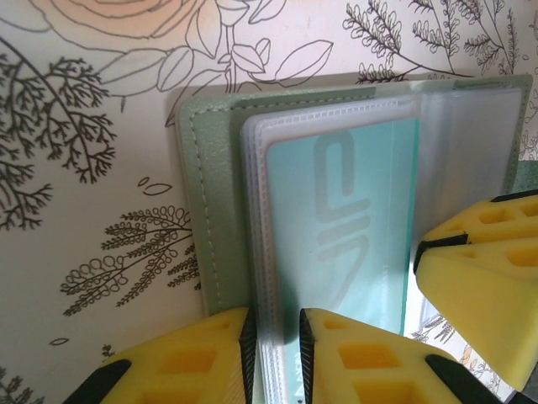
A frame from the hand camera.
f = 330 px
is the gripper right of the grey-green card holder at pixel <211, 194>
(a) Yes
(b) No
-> a
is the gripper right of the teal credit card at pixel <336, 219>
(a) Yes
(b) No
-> b
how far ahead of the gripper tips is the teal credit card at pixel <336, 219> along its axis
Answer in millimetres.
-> 15 millimetres
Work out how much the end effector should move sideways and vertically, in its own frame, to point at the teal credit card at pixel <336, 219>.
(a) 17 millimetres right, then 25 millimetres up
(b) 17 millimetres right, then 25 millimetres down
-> a
